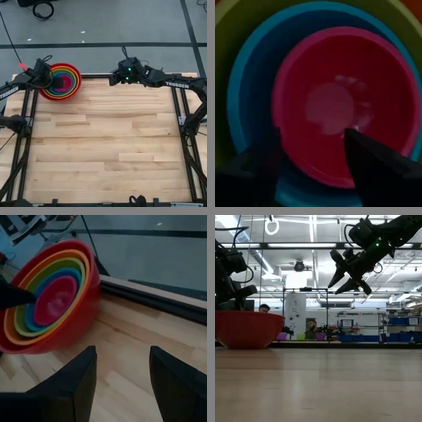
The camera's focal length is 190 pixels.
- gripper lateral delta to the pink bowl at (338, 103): Right: 0.025m
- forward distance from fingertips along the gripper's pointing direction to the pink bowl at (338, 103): 0.062m
